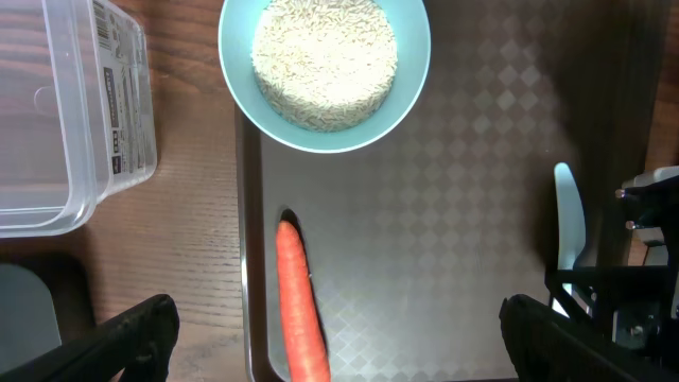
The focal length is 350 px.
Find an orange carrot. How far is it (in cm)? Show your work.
Position in the image: (305, 348)
Edge pixels: (280, 305), (313, 299)
Apparent span = √((313 − 280)² + (305 − 299)²) = 34 px
Physical span ≈ 2.4 cm
Depth = focal length × physical span ÷ apparent span = 350 × 2.4 ÷ 34 = 24.7 cm
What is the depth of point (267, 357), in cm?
27.5
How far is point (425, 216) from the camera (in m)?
0.265
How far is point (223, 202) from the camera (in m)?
0.254
